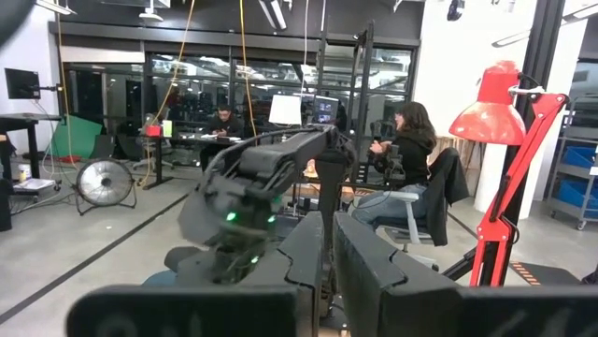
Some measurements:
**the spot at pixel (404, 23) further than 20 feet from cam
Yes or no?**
no

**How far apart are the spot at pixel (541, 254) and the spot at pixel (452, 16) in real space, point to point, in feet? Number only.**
10.3

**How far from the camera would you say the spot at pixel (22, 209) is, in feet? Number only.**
10.7

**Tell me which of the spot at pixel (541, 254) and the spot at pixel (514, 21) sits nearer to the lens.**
spot at pixel (541, 254)

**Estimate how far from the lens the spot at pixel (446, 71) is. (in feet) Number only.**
14.4

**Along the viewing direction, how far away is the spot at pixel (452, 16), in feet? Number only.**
13.2

